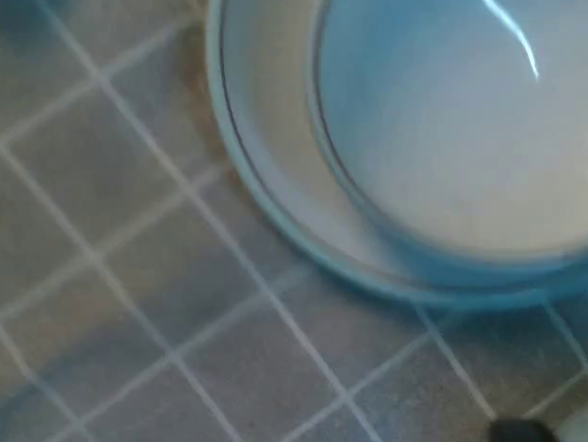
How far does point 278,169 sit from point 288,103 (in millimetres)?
21

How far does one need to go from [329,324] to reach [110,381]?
0.076m

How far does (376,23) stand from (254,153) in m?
0.054

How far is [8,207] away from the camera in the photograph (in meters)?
0.277

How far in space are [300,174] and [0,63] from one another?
98 millimetres

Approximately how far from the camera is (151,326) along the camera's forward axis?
287mm

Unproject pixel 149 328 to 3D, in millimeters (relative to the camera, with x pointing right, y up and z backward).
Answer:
(-48, -36, -287)

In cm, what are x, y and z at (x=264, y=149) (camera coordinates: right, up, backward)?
(-0.9, 2.2, -27.1)

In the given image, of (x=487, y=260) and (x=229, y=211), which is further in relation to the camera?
(x=229, y=211)

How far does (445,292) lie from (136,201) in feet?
0.346

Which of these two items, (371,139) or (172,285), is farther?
(172,285)

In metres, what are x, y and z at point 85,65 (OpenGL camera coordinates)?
(-0.065, 0.048, -0.275)

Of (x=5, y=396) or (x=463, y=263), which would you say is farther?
(x=5, y=396)

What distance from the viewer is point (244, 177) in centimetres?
27.0

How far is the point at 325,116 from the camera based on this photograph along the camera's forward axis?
254 millimetres

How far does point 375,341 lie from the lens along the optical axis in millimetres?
298

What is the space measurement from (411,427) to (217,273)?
8.9 centimetres

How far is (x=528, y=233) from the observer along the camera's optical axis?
0.844ft

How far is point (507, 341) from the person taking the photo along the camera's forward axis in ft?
0.998

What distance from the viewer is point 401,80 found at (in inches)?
10.50

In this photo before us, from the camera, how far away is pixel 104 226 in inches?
11.07
